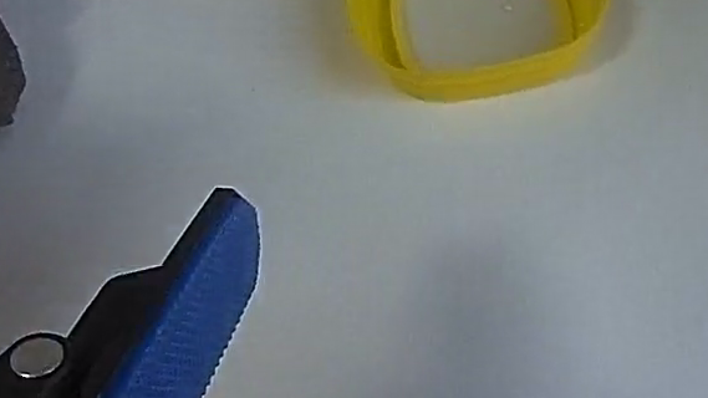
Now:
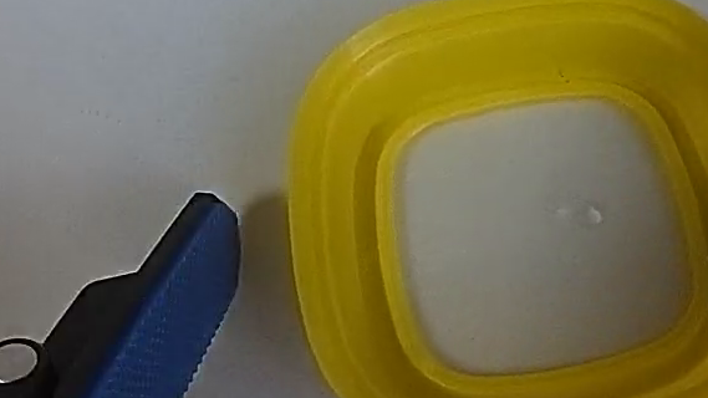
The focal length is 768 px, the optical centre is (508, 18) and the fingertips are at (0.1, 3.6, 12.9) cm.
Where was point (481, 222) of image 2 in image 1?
[449, 14]
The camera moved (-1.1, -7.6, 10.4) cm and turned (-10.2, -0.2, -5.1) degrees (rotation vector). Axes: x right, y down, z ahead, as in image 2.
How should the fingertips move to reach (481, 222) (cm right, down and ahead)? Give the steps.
Match in image 1: (449, 14)
Lens distortion: small
With the camera's turn undone = (449, 14) rotated by (10.2, 0.2, 5.1) degrees = (457, -129)
Parallax in y = -129 - 222 = -351 px
Pixels from centre = -129 - 18 = -147 px
Depth = (focal length * move down - pixels from centre * move ahead) / parallax = (768 * (-7.6) - (-147) * 10.4) / (-351) = (-5836.8 - (-1528.8)) / (-351) = -4308 / (-351) = 12.3 cm
Right of the camera = (x - centre x) * depth / focal length = (481 - 508) * 12.3 / 768 = -0.4 cm
Down from the camera = (y - centre y) * depth / focal length = (222 - 18) * 12.3 / 768 = 3.3 cm
Offset = (right, down, depth) - fingertips = (-0.4, 3.3, 12.3) - (0.1, 3.6, 12.9) = (-0.5, -0.3, -0.6) cm
If I closed now, would that point be between the fingertips? yes
